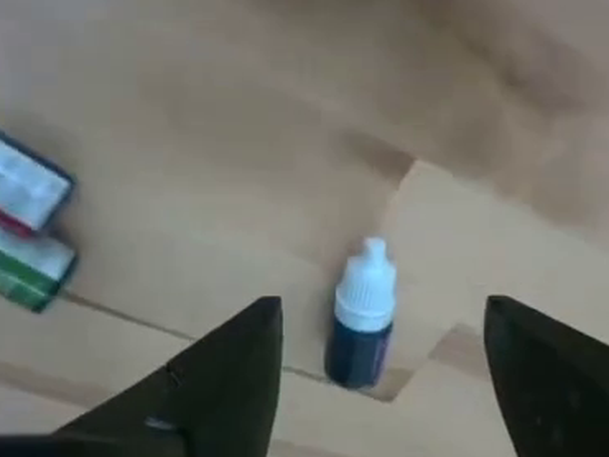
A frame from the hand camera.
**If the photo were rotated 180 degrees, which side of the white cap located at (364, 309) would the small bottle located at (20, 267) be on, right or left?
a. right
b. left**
a

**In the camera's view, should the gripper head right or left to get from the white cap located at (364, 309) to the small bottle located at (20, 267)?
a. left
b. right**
a

